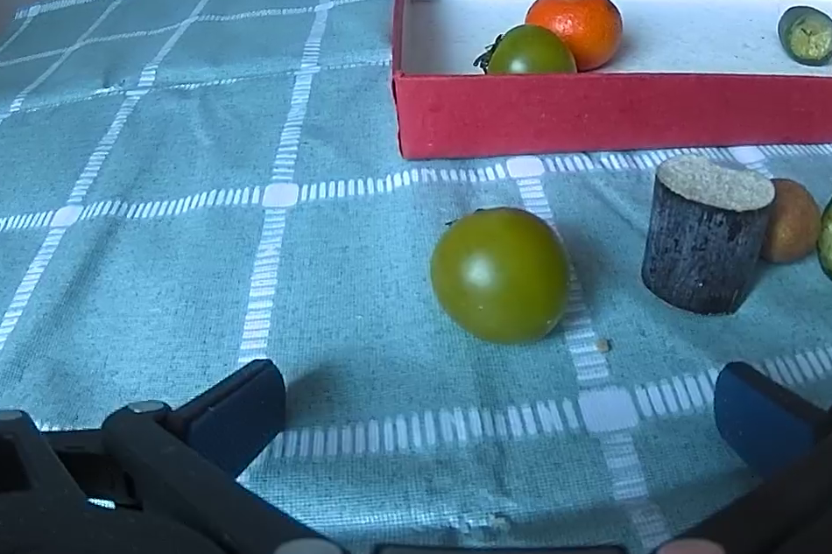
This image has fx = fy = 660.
[request] Report the depth value at the dark cylinder at (711, 211). In metres, please. Tell me briefly.
[reply] 0.166 m.
[request] Say the depth of the green tomato at (497, 266). In metres, please. Tell me briefly.
[reply] 0.155 m or so.
[request] Determine the physical width of the green tomato at (497, 266). In metres, please. Tell me briefly.
[reply] Close to 0.034 m.
